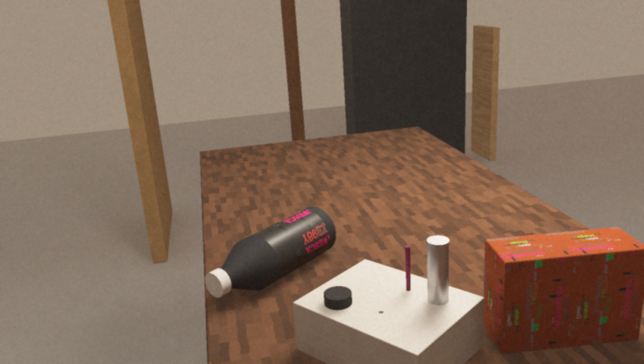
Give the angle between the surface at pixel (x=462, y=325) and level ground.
90°
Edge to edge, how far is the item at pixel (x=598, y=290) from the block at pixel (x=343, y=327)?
0.012 m
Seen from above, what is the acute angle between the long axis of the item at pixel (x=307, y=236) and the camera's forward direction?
40°
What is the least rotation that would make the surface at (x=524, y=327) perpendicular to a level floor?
0°
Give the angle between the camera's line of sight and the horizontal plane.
19°
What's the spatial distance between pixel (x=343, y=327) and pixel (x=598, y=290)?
0.240 m
